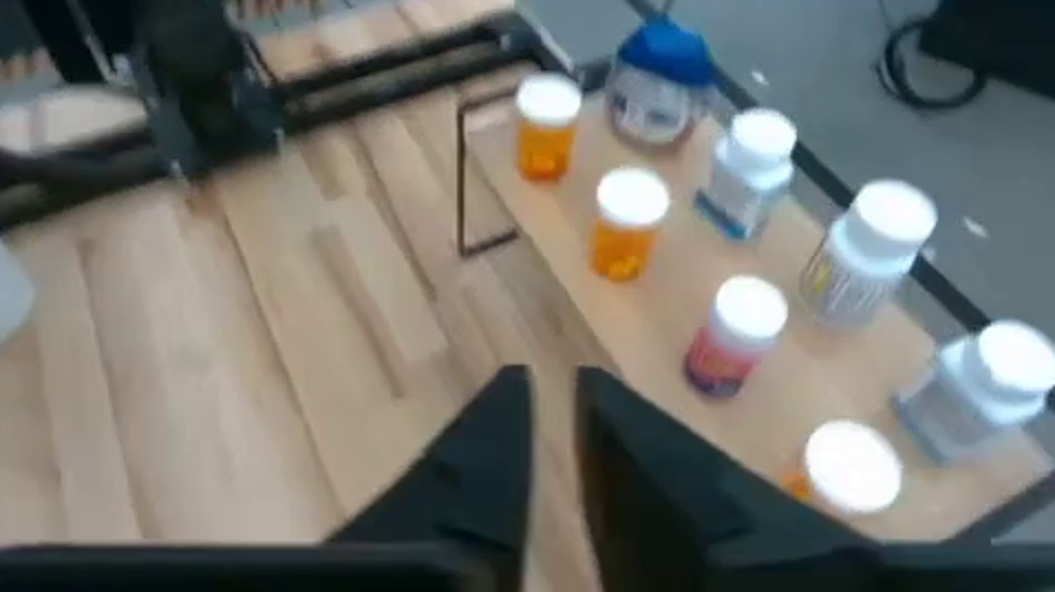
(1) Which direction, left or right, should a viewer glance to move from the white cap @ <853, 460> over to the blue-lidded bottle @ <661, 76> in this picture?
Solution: left
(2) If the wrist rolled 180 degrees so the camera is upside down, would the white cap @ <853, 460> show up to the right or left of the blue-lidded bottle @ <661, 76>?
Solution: left
